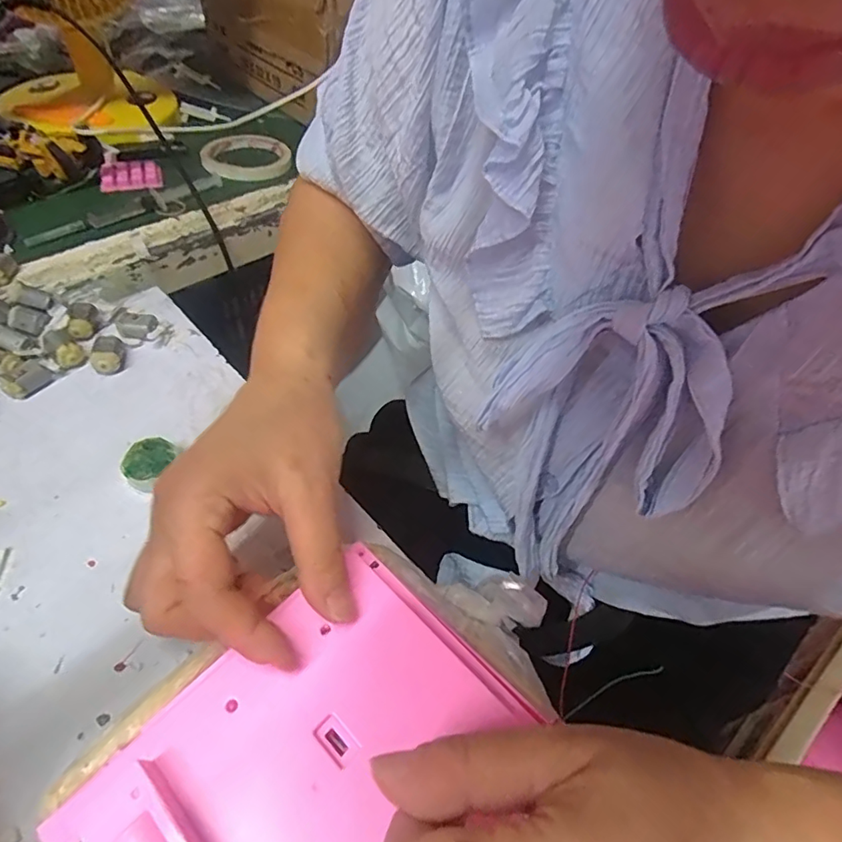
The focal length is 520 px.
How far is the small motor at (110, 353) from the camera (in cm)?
38.5
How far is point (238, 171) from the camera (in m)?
0.594
